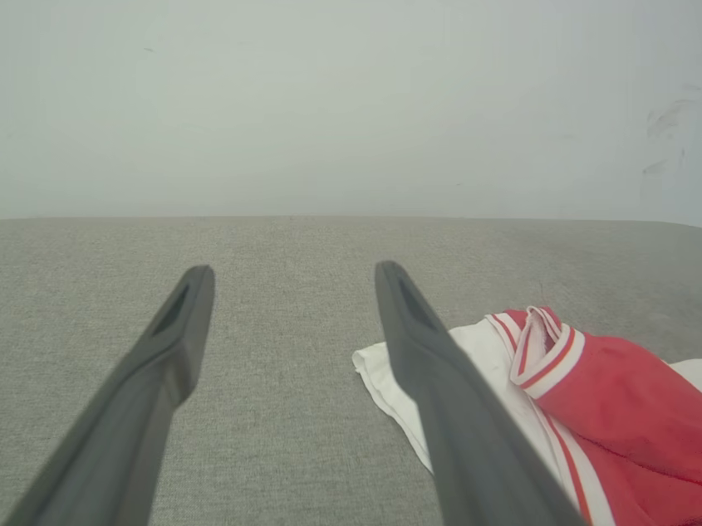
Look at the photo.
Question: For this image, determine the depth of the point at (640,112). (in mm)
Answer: 709 millimetres

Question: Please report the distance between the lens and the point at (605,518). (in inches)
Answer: 8.1 inches

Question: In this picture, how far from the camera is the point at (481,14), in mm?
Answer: 569 millimetres

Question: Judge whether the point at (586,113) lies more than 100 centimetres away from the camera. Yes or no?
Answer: no

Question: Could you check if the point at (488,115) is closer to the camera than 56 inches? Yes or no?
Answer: yes

